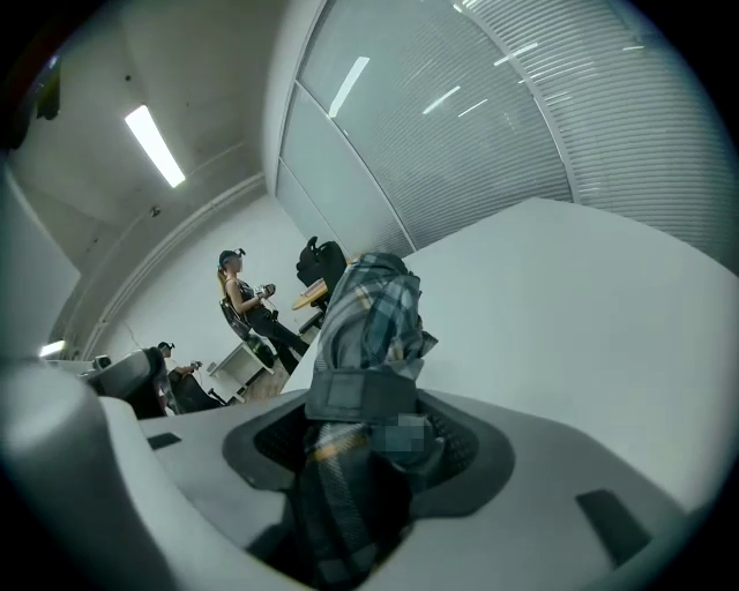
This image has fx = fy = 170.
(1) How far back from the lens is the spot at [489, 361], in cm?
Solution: ~20.0 centimetres.
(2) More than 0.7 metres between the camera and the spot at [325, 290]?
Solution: Yes.
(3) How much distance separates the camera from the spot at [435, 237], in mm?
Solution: ~1137 millimetres.
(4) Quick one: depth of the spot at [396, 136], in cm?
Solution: ~79.6 centimetres.
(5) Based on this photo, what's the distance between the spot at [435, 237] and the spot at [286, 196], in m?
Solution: ~2.339 metres.
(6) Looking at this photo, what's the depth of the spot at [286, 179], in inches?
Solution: ~76.2 inches.
